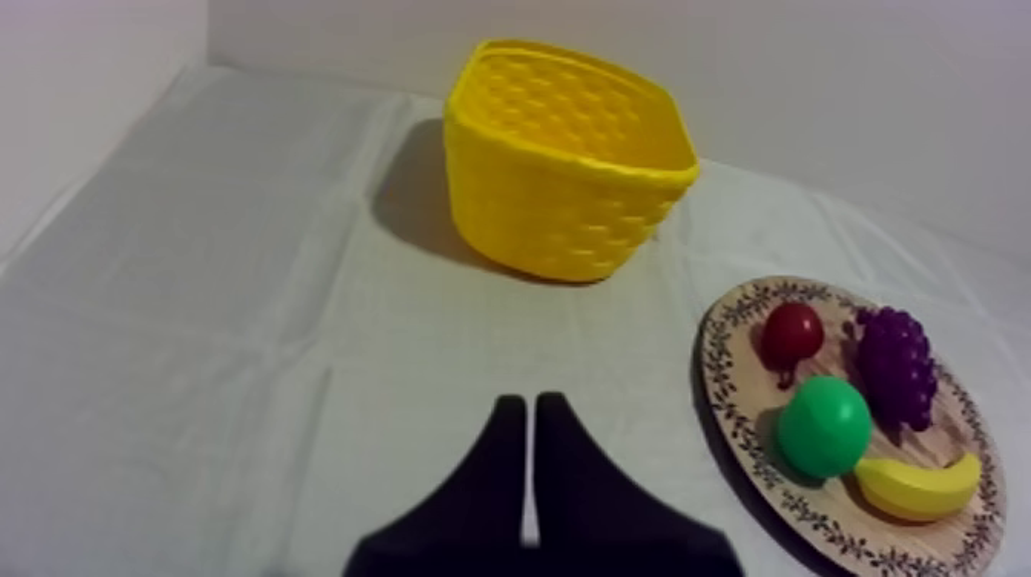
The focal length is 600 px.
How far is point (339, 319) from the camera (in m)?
0.378
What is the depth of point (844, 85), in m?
0.643
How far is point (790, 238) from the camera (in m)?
0.613
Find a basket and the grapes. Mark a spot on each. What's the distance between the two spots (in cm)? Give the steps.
Basket: at (565, 157), depth ≈ 37.0 cm
Grapes: at (896, 364), depth ≈ 40.7 cm
Difference across the image ≈ 31.3 cm
Depth difference = 40.7 - 37.0 = 3.7 cm
Distance = √(difference across the image² + depth difference²) = √(31.3² + 3.7²) = 31.5 cm
